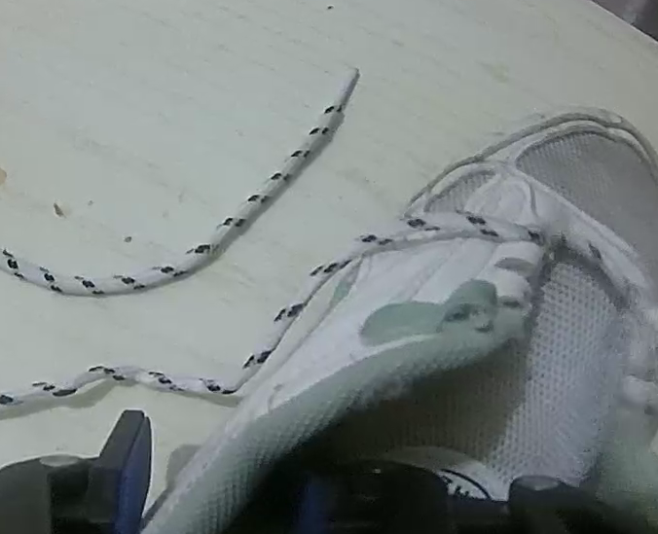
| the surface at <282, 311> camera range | 218 mm |
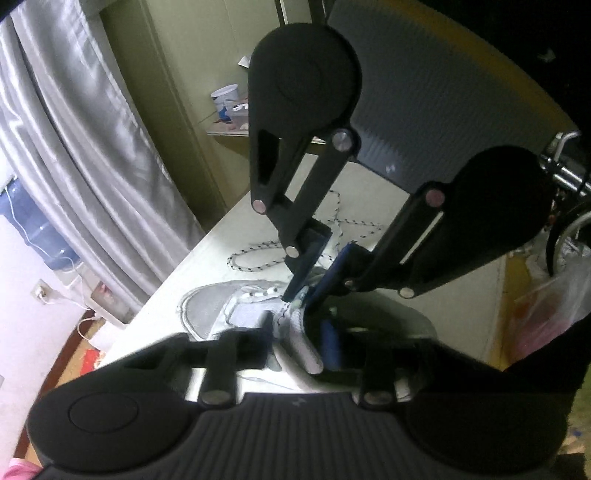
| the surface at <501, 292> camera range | 240 mm |
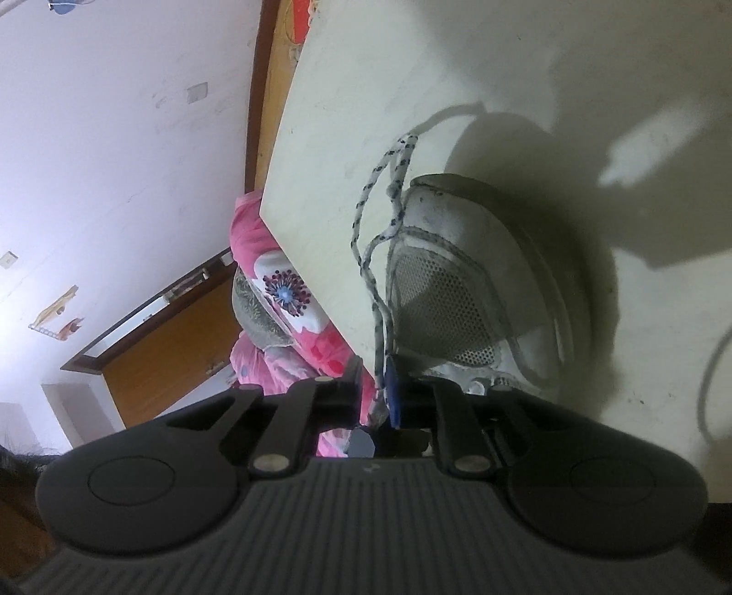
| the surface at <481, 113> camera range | 133 mm |
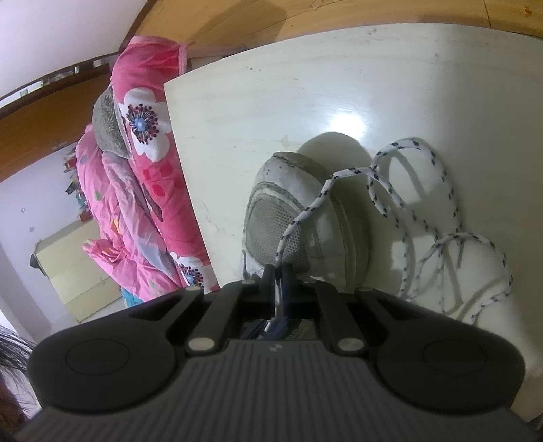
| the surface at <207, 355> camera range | 53 mm |
